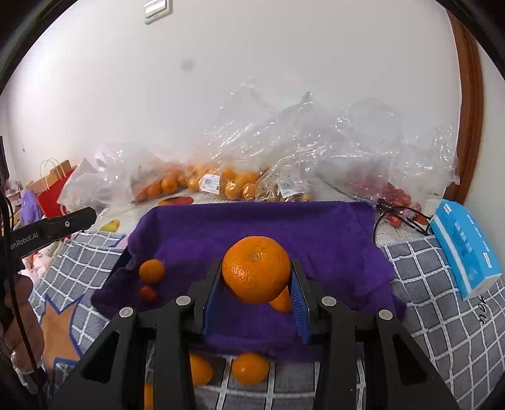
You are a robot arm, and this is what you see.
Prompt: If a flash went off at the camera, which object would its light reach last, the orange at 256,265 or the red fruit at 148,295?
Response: The red fruit

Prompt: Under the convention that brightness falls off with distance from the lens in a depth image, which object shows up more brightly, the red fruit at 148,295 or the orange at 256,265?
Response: The orange

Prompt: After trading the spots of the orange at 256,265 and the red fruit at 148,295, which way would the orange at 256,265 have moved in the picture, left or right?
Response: Left

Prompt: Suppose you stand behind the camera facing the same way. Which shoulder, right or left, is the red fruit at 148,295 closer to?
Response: Left

